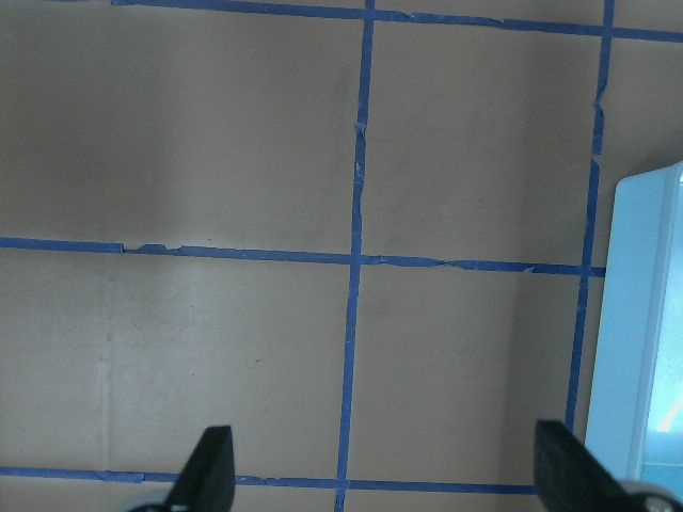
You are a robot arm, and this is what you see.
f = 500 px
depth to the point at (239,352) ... 510 mm.
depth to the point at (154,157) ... 488 mm.
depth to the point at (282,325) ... 509 mm.
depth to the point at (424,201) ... 501 mm.
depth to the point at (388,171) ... 497 mm.
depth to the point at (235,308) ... 506 mm.
